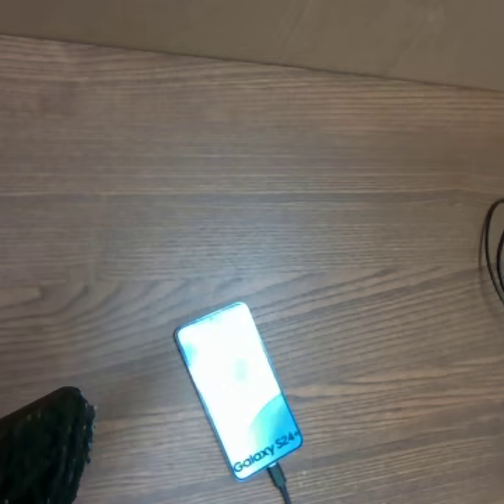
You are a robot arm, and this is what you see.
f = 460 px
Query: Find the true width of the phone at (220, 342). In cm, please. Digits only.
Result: 7.2
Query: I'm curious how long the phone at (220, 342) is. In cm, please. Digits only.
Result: 15.7
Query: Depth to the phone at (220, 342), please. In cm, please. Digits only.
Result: 45.0
